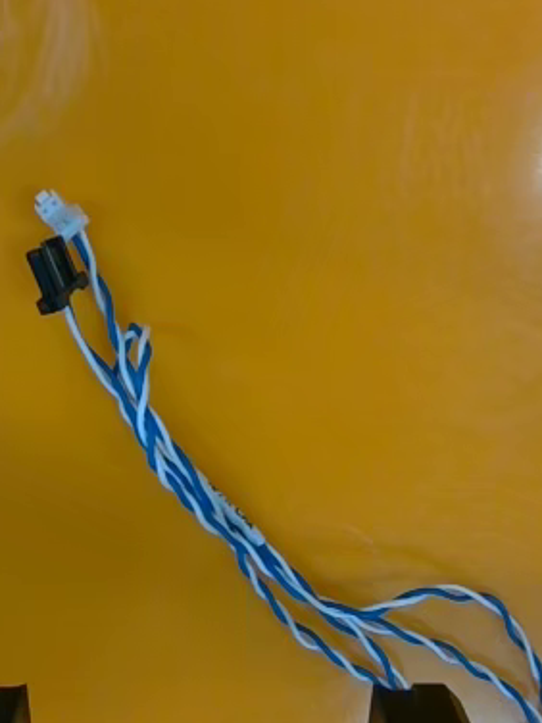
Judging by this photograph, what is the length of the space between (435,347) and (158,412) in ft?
0.172

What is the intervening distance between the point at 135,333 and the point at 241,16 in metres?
0.057

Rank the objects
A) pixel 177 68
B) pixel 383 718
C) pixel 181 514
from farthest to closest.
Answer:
pixel 181 514 → pixel 177 68 → pixel 383 718

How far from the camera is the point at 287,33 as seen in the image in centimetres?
12.5

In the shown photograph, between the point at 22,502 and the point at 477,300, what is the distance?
0.310 feet

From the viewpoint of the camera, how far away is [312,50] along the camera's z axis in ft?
0.413

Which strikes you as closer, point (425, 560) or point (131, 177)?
point (131, 177)

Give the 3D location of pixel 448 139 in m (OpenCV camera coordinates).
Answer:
(0.030, -0.038, 0.131)

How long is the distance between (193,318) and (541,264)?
2.46 inches

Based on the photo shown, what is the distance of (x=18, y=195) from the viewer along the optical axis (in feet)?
0.425

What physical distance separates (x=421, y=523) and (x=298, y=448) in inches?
1.14

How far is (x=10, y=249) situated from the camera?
13.2 cm

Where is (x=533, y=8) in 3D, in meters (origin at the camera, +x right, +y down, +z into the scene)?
(0.043, -0.058, 0.126)

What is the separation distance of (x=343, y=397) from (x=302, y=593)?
1.60 inches

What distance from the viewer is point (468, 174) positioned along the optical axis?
13.3 centimetres

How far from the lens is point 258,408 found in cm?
14.3

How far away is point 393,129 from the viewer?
0.130m

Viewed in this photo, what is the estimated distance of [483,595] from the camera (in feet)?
0.515

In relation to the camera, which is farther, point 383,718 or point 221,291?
point 221,291

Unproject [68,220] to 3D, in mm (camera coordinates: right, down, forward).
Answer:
(-35, -24, 127)

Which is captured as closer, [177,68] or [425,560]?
[177,68]

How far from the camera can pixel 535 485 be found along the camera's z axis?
0.495ft

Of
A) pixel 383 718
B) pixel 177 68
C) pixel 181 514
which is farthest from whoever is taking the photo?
pixel 181 514
